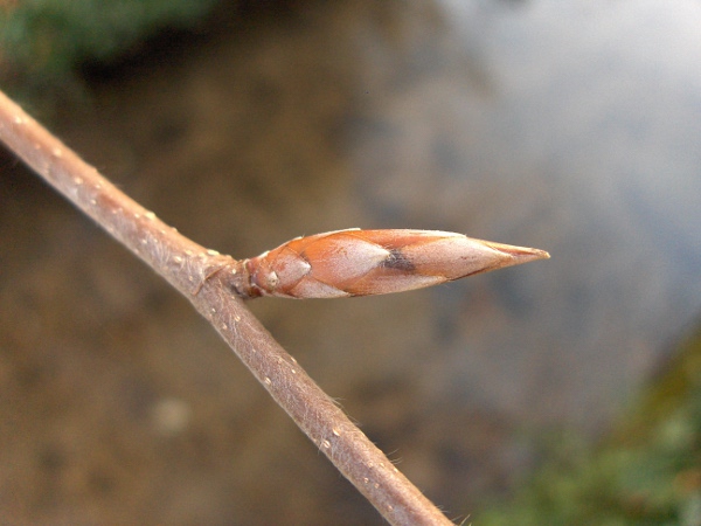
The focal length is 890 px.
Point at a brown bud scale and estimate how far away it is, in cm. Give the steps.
Position in the image: (375, 262)
Opposite edges: (249, 271), (546, 253)
Apparent span = sqrt((546 - 249)^2 + (271 - 253)^2) = 298 px
Physical span: about 1.8 cm
Depth = focal length * physical span / apparent span = 890 * 1.8 / 298 = 5.4 cm
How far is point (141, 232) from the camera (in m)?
0.066
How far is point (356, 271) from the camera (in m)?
0.054
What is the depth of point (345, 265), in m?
0.054
